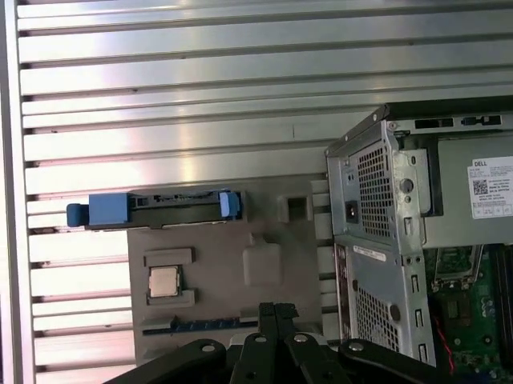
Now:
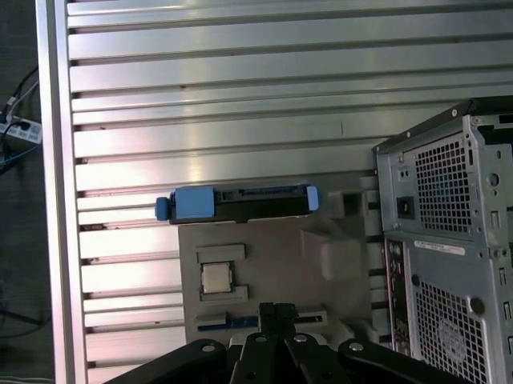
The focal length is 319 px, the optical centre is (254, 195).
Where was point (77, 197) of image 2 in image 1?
[27, 200]
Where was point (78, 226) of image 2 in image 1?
[28, 229]
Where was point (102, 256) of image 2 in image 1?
[53, 259]
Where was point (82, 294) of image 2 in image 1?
[32, 297]
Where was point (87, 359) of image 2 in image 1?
[36, 363]
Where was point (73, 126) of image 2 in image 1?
[23, 129]
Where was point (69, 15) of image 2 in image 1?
[19, 17]
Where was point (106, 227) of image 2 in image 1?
[57, 230]
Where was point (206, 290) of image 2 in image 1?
[153, 294]
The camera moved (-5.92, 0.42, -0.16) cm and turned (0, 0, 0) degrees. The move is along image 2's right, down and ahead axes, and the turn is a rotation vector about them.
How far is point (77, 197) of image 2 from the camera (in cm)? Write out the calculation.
Same point in image 1: (27, 200)
Lens distortion: small
Without the rotation = (27, 200) rotated by (0, 0, 0) degrees = (27, 200)
Shift in x = 27 − 77 = -50 px
Pixels from centre = 27 − 254 = -227 px
Depth = (focal length × move right − pixels from centre × move ahead) ÷ shift = (319 × (-5.92) − (-227) × (-0.16)) ÷ (-50) = (-1888.48 − 36.32) ÷ (-50) = -1924.8 ÷ (-50) = 38.5 cm
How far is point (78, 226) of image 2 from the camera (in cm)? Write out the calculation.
Same point in image 1: (28, 229)
Lens distortion: small
Without the rotation = (28, 229) rotated by (0, 0, 0) degrees = (28, 229)
Shift in x = 28 − 78 = -50 px
Pixels from centre = 28 − 254 = -226 px
Depth = (focal length × move right − pixels from centre × move ahead) ÷ shift = (319 × (-5.92) − (-226) × (-0.16)) ÷ (-50) = (-1888.48 − 36.16) ÷ (-50) = -1924.64 ÷ (-50) = 38.5 cm
